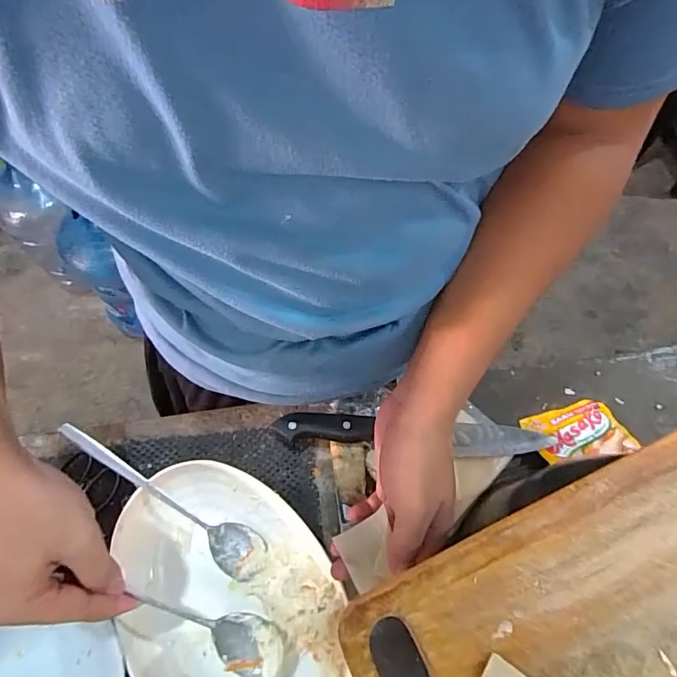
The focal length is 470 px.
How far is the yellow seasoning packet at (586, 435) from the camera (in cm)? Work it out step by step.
Opposite edges: (519, 420), (640, 447)
Actual span parallel to the image plane ≈ 11.8 cm
Apparent span = √((640 - 519)² + (447 - 420)²) = 124 px
Depth = focal length × actual span / apparent span = 470 × 11.8 / 124 = 44.7 cm
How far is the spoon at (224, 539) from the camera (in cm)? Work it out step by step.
Opposite edges: (67, 424), (251, 578)
Actual span parallel to the image plane ≈ 20.1 cm
Apparent span = √((251 - 67)² + (578 - 424)²) = 240 px
Depth = focal length × actual span / apparent span = 470 × 20.1 / 240 = 39.4 cm
